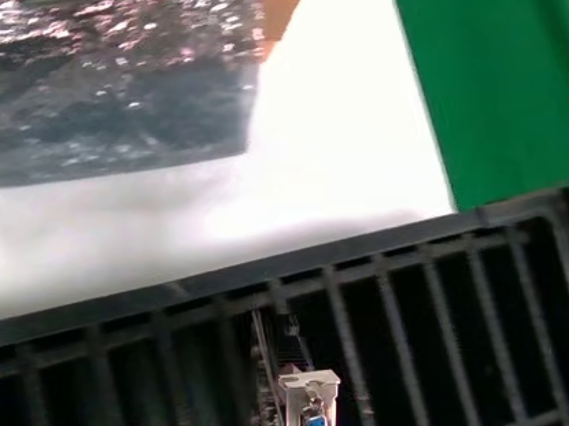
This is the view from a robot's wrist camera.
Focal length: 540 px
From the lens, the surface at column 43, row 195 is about 442 mm away.
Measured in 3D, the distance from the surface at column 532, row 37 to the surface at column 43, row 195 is 668 mm.
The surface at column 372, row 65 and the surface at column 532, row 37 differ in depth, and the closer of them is the surface at column 372, row 65.
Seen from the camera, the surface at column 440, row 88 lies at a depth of 932 mm.
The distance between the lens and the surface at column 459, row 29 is 885 mm.
